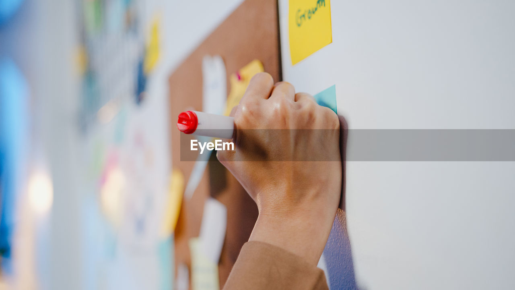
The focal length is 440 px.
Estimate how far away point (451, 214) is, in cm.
26.0
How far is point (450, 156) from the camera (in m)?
0.260
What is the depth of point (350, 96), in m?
0.313
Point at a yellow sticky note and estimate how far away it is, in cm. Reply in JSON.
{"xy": [173, 203], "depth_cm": 55.4}
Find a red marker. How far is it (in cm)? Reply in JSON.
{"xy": [206, 124], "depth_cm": 29.4}
